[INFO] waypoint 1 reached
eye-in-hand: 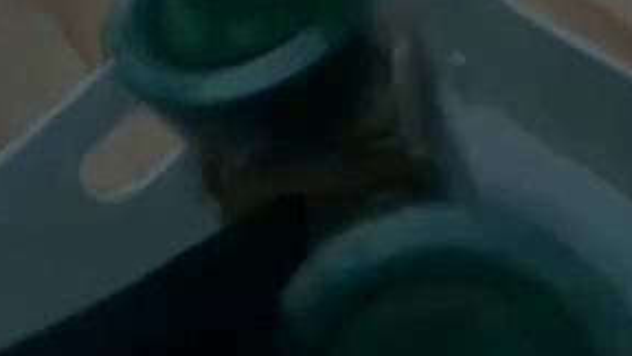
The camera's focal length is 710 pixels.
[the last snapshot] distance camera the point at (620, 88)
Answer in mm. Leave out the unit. 134
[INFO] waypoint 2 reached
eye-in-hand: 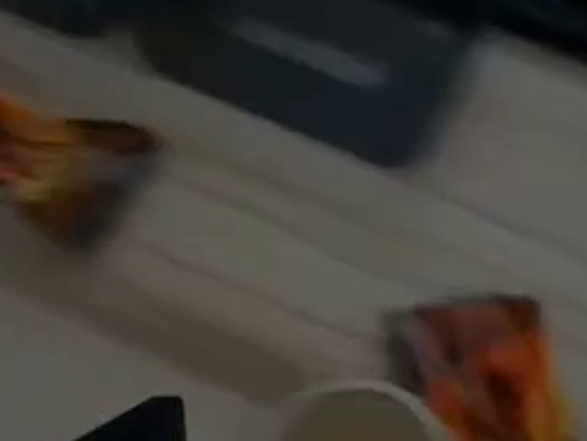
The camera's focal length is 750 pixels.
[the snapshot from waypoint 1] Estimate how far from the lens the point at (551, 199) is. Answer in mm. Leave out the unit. 185
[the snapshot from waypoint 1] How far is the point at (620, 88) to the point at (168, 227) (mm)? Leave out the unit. 110
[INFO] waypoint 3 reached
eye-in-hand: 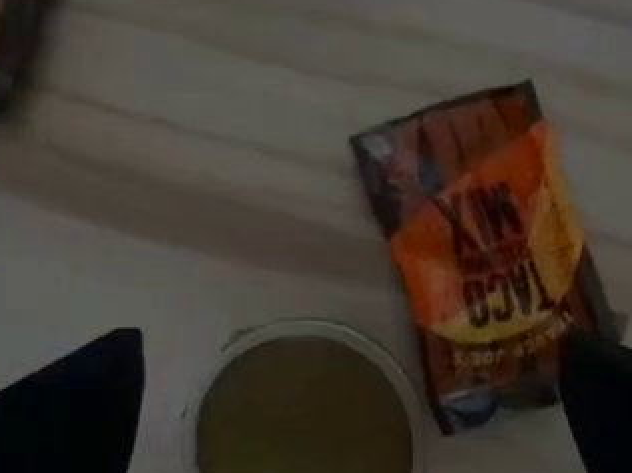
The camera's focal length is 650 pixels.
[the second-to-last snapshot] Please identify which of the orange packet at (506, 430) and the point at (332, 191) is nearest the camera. orange packet at (506, 430)
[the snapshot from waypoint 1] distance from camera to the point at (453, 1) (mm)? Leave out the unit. 159
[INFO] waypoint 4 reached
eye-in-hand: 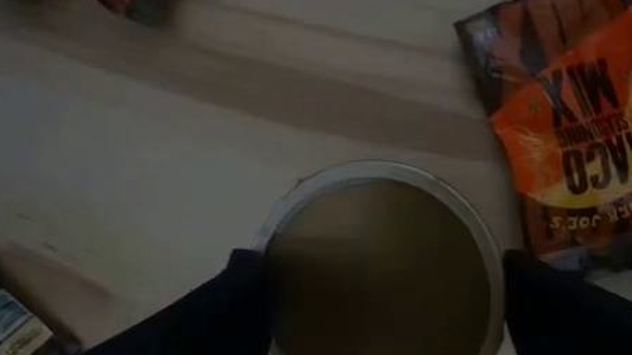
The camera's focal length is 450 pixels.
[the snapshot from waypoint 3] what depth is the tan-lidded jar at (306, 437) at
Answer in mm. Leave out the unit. 154
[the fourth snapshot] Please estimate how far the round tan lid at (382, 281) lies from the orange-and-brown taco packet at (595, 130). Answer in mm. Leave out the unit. 135
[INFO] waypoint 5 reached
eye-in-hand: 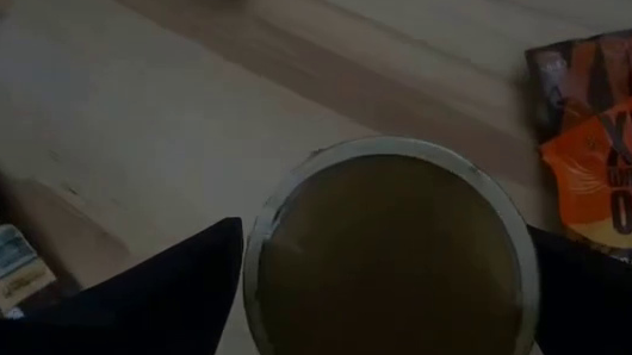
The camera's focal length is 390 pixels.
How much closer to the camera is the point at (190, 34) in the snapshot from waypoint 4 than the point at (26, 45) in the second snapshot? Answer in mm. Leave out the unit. 212
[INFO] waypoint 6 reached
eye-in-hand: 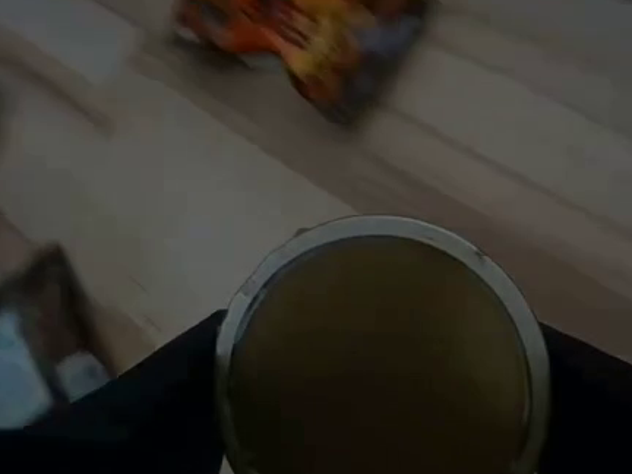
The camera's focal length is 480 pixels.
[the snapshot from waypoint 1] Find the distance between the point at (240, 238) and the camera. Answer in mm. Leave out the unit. 91
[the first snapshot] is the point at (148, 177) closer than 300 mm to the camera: yes
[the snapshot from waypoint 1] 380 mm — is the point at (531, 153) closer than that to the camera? yes
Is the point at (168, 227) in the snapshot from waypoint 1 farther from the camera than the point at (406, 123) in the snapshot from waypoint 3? no
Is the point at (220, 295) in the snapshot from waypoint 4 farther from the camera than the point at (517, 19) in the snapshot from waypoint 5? no
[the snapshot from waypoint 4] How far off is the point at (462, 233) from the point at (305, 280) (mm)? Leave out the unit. 34
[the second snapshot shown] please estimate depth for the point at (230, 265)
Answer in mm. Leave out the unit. 380
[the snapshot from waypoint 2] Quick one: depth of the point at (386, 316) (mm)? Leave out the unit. 365
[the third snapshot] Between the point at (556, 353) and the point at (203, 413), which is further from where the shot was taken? point at (556, 353)
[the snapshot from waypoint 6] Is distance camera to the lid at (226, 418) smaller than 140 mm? yes
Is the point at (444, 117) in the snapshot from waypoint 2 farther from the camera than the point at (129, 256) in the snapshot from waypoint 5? yes
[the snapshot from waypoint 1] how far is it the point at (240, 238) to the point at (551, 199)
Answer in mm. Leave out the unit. 117
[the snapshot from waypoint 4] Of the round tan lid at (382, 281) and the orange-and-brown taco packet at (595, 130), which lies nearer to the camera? round tan lid
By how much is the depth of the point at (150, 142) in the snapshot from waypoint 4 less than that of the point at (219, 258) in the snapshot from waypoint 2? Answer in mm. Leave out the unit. 135
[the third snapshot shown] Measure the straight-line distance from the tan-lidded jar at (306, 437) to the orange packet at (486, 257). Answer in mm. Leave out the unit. 123
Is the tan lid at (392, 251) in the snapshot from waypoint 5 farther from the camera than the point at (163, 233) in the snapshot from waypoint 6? no
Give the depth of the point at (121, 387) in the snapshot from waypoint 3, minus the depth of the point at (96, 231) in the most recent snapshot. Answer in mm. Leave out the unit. -169
